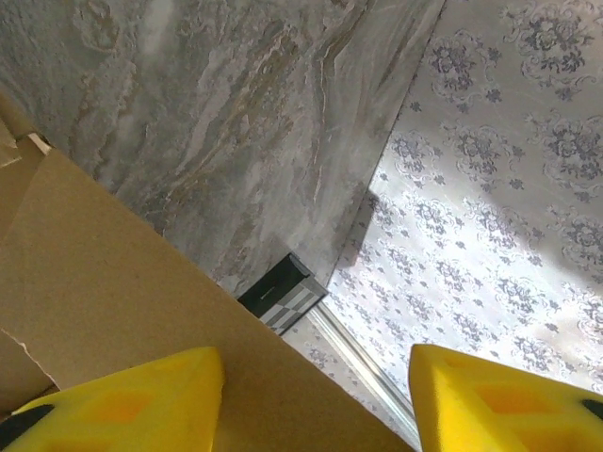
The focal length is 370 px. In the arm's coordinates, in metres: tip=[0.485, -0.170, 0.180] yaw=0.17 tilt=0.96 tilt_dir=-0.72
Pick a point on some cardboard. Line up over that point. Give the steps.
Cardboard: at (101, 298)
Spot straight below the gripper: (311, 365)
Gap right in the image ≈ -0.033 m
Gap up in the image ≈ -0.002 m
Image right, in the arm's axes = (cos(yaw), sin(yaw)) = (cos(0.17), sin(0.17)) = (0.986, 0.169)
Image up, in the arm's axes = (-sin(yaw), cos(yaw)) = (-0.169, 0.986)
Move = gap right · image right + gap up · image up = -0.033 · (0.986, 0.169) + (-0.002) · (-0.169, 0.986) = (-0.032, -0.008) m
Goal = tip + move = (0.485, -0.170) + (-0.032, -0.008) = (0.453, -0.178) m
Distance to move = √((-0.032)² + (-0.008)²) = 0.033 m
Lined up before moving (within 0.02 m)? 0.033 ≥ 0.02, so no
